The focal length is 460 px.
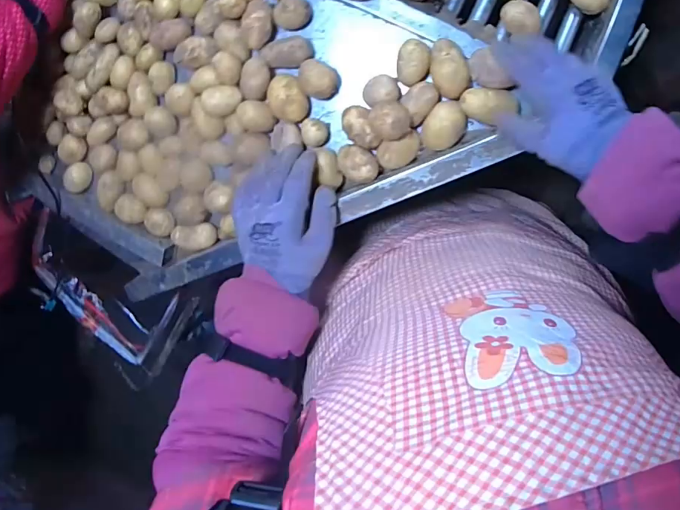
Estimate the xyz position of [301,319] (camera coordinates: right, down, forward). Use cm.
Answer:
(-3.4, 5.8, 40.4)

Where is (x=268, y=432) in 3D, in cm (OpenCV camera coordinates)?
(-6.0, 15.1, 36.4)

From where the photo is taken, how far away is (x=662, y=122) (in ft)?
0.864

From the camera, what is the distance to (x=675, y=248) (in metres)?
0.265

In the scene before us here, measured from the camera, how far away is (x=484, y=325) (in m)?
0.267

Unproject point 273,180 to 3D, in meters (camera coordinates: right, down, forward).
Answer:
(-0.063, -0.070, 0.424)

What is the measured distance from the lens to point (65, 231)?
2.267ft

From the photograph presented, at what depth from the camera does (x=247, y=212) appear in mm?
436

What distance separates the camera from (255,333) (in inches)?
15.24

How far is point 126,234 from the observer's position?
20.18 inches

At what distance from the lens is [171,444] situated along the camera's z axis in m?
0.341

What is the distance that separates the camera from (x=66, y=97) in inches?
18.44

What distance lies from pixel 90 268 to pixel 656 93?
4.238 feet
